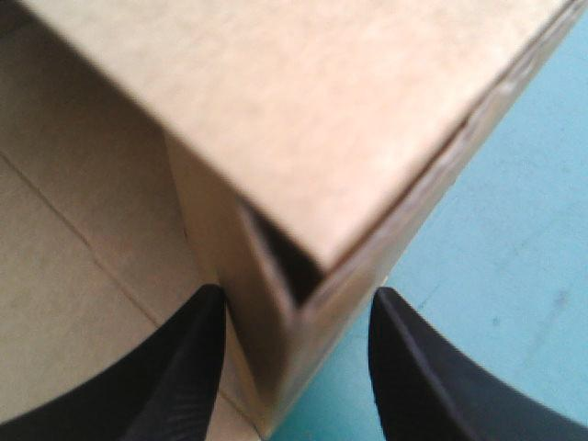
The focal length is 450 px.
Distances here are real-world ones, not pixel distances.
how far is it point column 73, row 118 to point column 579, row 45

About 326 mm, straight-line.

In this picture, how far from the camera is point column 68, row 224?

About 242 mm.

What's the camera depth reading for point column 579, row 45?

It's about 305 mm away.

i need the depth for point column 425, row 307

It's roughly 231 mm from the lens.

